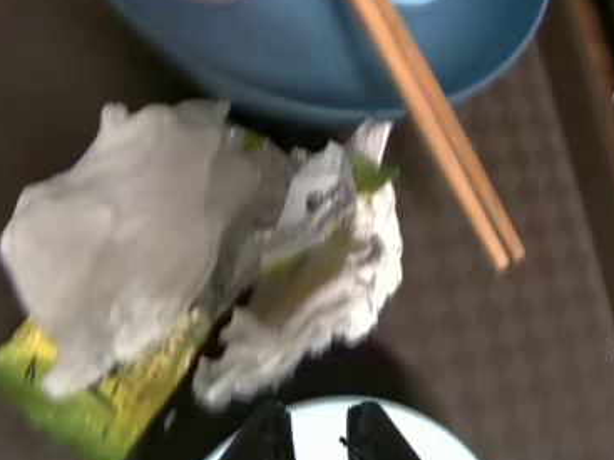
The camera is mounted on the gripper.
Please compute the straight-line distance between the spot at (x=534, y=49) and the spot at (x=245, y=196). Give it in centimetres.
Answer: About 18.5 centimetres, straight-line.
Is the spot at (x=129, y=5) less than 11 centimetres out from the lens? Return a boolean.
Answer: false
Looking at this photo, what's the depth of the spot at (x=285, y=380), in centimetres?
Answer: Approximately 21.0 centimetres.
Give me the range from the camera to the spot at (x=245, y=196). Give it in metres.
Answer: Depth: 0.190 metres.
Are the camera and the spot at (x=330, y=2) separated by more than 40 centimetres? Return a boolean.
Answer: false
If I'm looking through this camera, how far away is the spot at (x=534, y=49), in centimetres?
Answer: 28.0 centimetres from the camera.
